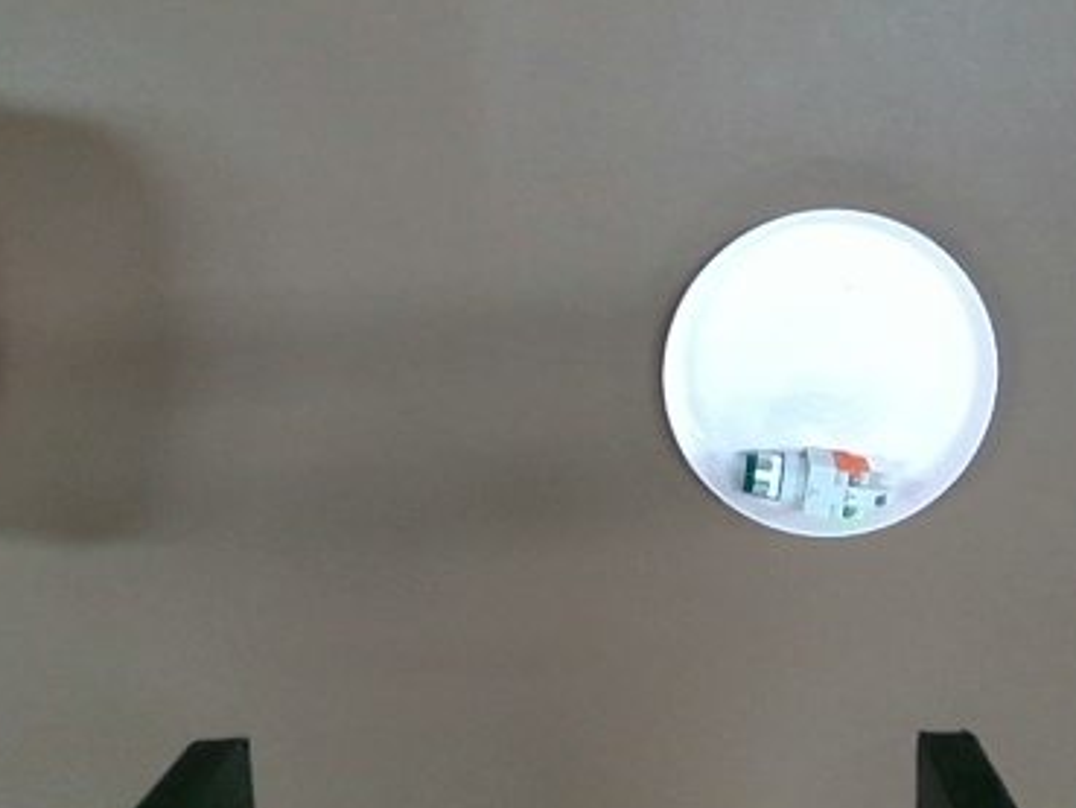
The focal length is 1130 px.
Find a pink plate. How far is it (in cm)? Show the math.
Location: (829, 342)
Opposite edges: (663, 374), (998, 374)
Span in the image = 998 − 663 = 335 px
Actual span ≈ 18.6 cm
Distance from the camera = focal length × actual span ÷ span in the image = 1130 × 18.6 ÷ 335 = 62.7 cm
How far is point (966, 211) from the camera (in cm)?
62.3
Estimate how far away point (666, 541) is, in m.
0.662
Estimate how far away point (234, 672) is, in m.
0.688
